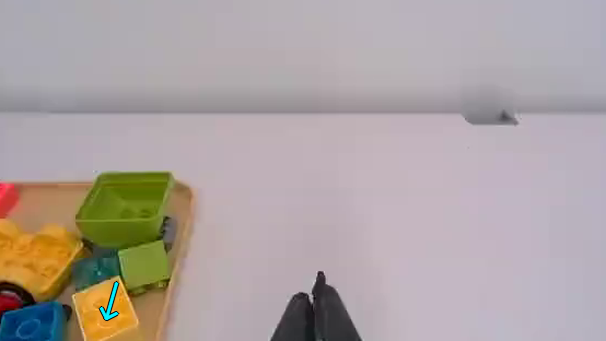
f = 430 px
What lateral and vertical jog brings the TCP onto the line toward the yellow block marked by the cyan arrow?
13.5 centimetres to the left, then 14.3 centimetres down.

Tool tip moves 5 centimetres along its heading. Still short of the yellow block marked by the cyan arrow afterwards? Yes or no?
Yes.

